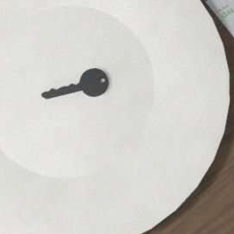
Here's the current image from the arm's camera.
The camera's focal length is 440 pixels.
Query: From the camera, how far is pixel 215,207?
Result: roughly 321 mm
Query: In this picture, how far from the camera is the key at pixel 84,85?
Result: roughly 337 mm
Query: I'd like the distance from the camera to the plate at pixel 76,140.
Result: roughly 333 mm
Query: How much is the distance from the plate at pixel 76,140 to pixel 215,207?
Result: roughly 109 mm
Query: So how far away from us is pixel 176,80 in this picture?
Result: roughly 329 mm
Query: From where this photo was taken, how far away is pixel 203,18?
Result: roughly 328 mm
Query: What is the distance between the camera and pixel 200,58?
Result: roughly 326 mm
